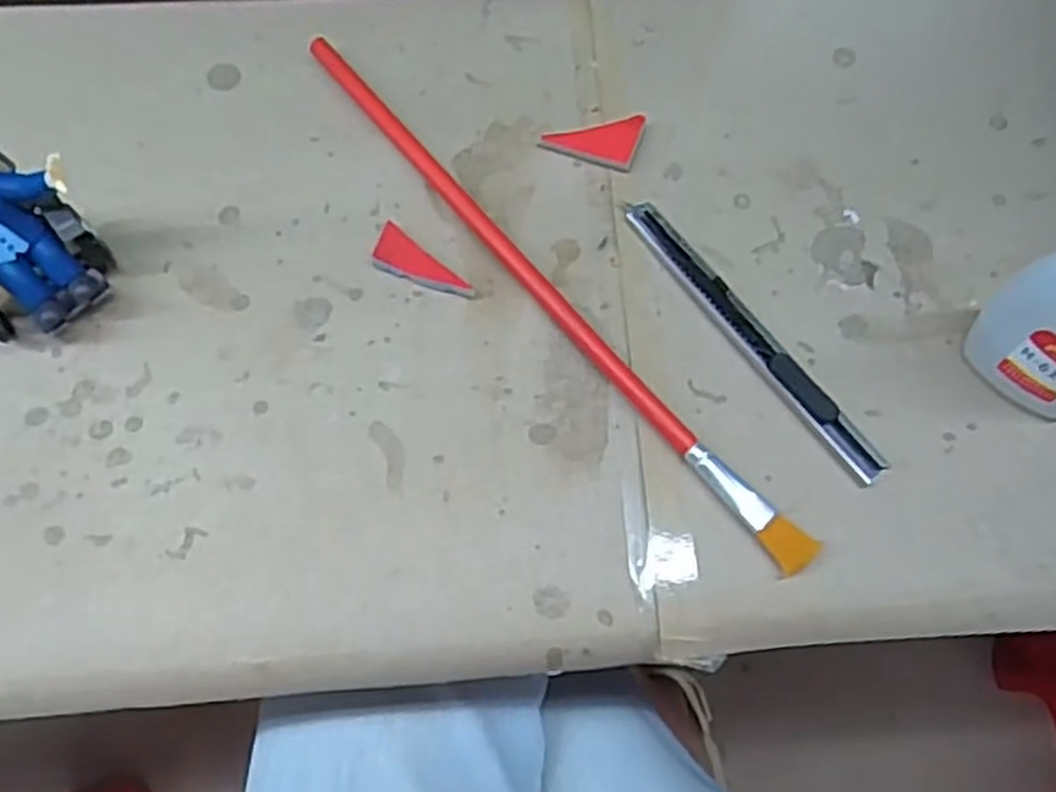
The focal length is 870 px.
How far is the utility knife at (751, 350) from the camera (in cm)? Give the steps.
Edges: (630, 205), (878, 477)
Real size parallel to the image plane ~ 12.6 cm
Apparent size = sqrt((878 - 630)**2 + (477 - 205)**2) = 368 px
Distance = focal length * real size / apparent size = 870 * 12.6 / 368 = 29.8 cm
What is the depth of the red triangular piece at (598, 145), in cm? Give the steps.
Edges: (541, 134), (632, 161)
Real size parallel to the image plane ~ 3.5 cm
Apparent size = sqrt((632 - 541)**2 + (161 - 134)**2) = 95 px
Distance = focal length * real size / apparent size = 870 * 3.5 / 95 = 32.1 cm
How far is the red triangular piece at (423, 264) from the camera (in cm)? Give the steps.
Edges: (383, 225), (473, 297)
Real size parallel to the image plane ~ 4.1 cm
Apparent size = sqrt((473 - 383)**2 + (297 - 225)**2) = 115 px
Distance = focal length * real size / apparent size = 870 * 4.1 / 115 = 31.0 cm
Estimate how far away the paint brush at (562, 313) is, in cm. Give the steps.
Edges: (309, 50), (809, 563)
Real size parallel to the image plane ~ 25.2 cm
Apparent size = sqrt((809 - 309)**2 + (563 - 50)**2) = 716 px
Distance = focal length * real size / apparent size = 870 * 25.2 / 716 = 30.6 cm
